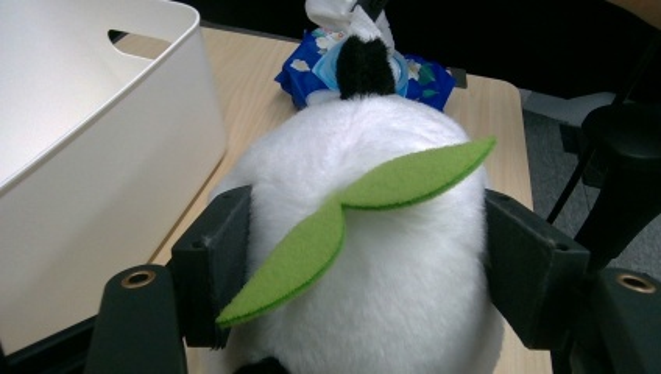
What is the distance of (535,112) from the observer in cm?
146.5

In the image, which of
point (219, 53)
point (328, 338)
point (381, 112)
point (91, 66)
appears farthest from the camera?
point (219, 53)

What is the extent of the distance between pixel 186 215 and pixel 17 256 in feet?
0.494

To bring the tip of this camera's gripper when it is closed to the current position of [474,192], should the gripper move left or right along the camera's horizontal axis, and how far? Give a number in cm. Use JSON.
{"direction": "right", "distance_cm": 2.7}

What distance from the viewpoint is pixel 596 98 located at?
4.224 feet

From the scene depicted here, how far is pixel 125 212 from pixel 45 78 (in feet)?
0.685

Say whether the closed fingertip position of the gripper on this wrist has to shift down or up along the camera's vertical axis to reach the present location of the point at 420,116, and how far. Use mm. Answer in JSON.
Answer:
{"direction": "up", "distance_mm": 29}

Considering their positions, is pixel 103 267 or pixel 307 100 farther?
pixel 307 100

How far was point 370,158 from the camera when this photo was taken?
3.54 inches

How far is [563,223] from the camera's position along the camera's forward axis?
113.7 cm

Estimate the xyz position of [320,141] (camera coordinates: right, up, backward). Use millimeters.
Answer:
(-2, 13, -98)

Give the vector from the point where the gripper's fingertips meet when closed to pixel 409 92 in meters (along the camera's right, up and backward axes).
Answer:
(0.083, 0.116, -0.282)

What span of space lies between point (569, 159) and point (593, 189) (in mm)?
147

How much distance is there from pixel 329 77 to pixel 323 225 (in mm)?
348

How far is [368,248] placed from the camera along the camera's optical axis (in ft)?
0.245

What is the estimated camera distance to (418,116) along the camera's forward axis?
0.106 metres

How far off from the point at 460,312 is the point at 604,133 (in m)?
0.413

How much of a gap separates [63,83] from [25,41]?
0.044 m

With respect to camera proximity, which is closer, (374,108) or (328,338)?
(328,338)

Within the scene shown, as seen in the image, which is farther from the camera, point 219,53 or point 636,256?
point 636,256

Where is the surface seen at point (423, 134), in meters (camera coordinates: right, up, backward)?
(0.027, 0.015, -0.097)

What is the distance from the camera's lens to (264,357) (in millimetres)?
72

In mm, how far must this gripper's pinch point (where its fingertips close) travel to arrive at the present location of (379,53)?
78

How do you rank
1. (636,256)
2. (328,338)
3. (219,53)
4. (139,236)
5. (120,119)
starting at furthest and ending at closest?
(636,256) → (219,53) → (139,236) → (120,119) → (328,338)

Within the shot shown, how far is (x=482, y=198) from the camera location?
89 mm

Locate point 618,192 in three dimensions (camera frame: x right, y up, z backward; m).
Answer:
(0.360, -0.008, -0.417)

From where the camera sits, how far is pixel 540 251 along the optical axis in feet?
0.220
